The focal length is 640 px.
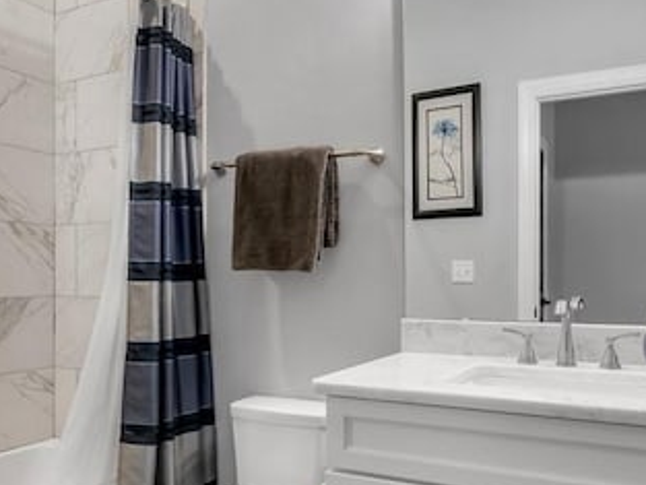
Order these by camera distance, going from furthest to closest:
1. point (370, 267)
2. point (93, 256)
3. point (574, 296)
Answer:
point (93, 256) → point (370, 267) → point (574, 296)

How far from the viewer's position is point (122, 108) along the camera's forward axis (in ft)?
7.77

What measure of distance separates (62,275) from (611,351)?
2027 mm

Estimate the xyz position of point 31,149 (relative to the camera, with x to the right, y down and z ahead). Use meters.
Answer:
(-1.11, -0.35, 2.56)

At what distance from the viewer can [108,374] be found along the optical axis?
2022mm

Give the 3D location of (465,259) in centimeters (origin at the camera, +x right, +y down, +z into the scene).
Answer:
(41, 5, 182)

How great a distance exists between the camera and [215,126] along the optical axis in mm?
2281

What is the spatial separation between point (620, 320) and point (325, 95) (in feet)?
3.62

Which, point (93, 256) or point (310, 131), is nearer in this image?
point (310, 131)

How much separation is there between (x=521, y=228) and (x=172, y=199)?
3.55ft

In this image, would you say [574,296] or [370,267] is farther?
[370,267]

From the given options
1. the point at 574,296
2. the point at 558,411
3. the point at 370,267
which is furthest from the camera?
the point at 370,267

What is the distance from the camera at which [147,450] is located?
1.97 metres

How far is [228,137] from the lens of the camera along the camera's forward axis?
226 cm

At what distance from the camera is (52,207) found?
262 centimetres

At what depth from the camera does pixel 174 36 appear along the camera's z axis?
84.6 inches

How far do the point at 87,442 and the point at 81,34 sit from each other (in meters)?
1.55

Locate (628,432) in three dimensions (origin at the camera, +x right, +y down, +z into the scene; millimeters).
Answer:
(545, 339, 1102)

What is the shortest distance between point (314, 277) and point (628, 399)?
110 cm

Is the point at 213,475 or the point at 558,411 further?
the point at 213,475

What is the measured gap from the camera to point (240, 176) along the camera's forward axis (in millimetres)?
2064

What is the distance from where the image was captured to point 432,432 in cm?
129

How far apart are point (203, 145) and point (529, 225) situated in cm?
117
